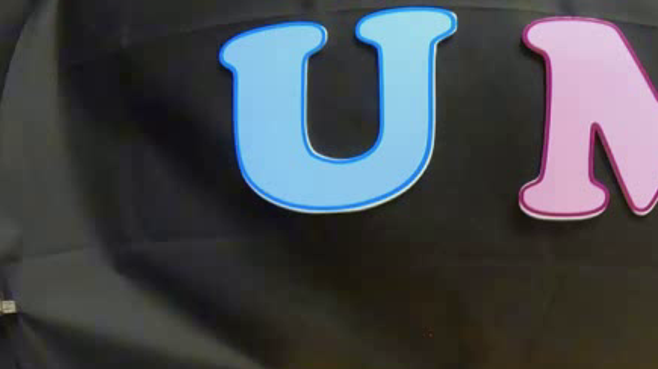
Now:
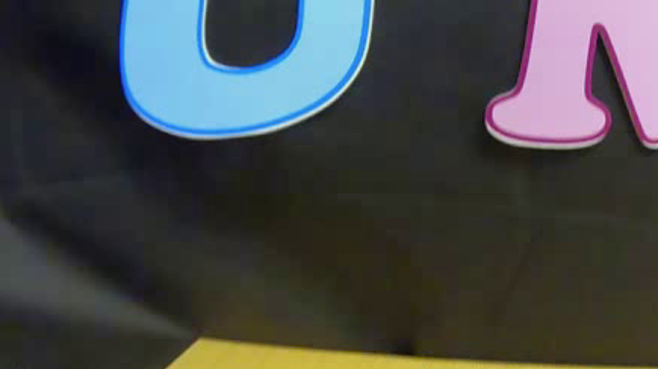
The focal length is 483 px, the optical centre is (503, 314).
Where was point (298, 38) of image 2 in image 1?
[381, 137]
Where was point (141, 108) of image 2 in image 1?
[257, 186]
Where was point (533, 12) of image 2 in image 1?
[548, 117]
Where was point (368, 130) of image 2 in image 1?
[431, 210]
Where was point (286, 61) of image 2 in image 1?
[373, 154]
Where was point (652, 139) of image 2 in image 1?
[640, 208]
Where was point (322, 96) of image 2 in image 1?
[401, 183]
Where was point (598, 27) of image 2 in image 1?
[595, 125]
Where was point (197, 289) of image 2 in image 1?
[283, 337]
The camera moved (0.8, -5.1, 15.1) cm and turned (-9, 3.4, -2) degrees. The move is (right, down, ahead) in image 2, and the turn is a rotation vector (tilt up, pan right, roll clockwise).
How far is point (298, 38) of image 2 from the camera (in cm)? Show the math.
Same point in image 1: (381, 137)
Lens distortion: too large to triangulate
Estimated depth ≈ 34.6 cm
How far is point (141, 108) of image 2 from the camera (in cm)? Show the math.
Same point in image 1: (257, 186)
Lens distortion: too large to triangulate
Estimated depth ≈ 35.6 cm
